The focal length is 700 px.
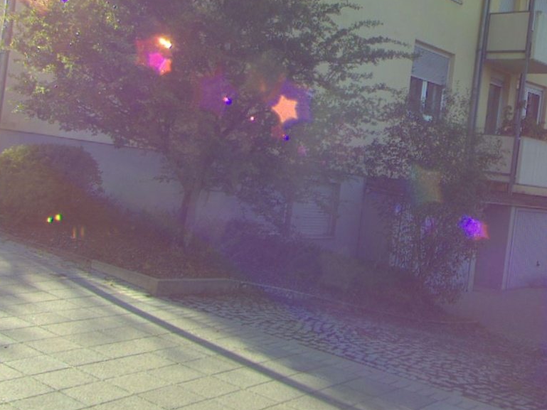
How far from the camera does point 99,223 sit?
31.5 feet

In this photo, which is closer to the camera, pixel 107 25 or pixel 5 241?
pixel 107 25

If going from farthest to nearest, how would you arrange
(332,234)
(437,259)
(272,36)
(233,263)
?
(332,234) → (437,259) → (272,36) → (233,263)

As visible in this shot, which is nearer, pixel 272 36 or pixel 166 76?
pixel 166 76

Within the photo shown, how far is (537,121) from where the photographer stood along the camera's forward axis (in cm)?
1876

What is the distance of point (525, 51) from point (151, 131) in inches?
427

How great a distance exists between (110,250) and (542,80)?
1414cm

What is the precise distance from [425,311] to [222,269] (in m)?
4.64

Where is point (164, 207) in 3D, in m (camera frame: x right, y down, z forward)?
(-1.68, 0.04, 11.28)

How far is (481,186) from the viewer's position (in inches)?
450

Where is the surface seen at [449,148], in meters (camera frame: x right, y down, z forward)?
(2.87, -0.89, 11.16)

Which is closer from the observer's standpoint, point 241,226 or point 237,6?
point 237,6

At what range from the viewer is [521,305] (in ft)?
49.1

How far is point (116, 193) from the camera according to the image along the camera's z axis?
12151mm

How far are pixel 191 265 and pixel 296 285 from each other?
169 centimetres

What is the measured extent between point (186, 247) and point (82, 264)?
133 centimetres

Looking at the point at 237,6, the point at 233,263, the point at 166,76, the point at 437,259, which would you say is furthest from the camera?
the point at 437,259

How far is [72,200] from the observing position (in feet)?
30.3

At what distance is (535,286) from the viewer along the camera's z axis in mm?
17780

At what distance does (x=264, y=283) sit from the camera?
8.43 metres

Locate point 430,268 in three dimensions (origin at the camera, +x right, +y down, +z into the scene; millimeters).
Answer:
(2619, 1018, 11473)

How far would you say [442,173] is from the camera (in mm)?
11074

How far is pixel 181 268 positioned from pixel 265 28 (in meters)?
2.81
